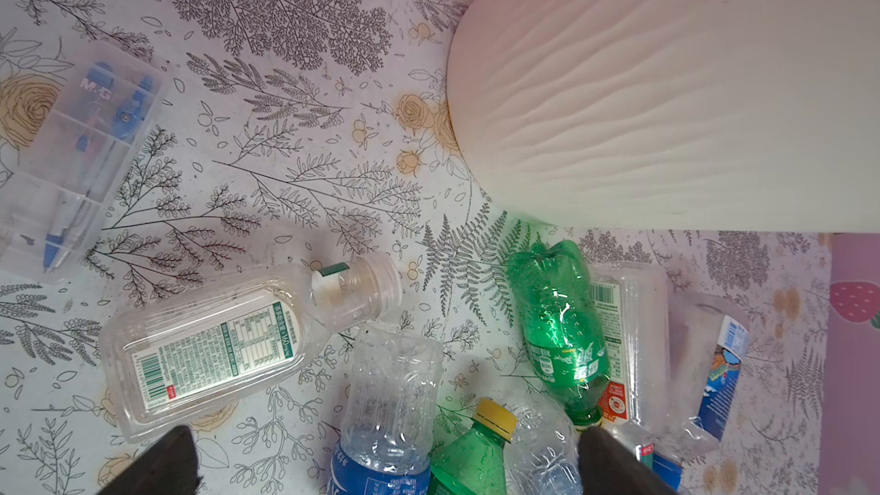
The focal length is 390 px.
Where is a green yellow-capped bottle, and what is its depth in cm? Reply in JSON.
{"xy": [549, 277], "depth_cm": 31.3}
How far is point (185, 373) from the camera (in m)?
0.193
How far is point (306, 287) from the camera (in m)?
0.237
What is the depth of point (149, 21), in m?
0.246
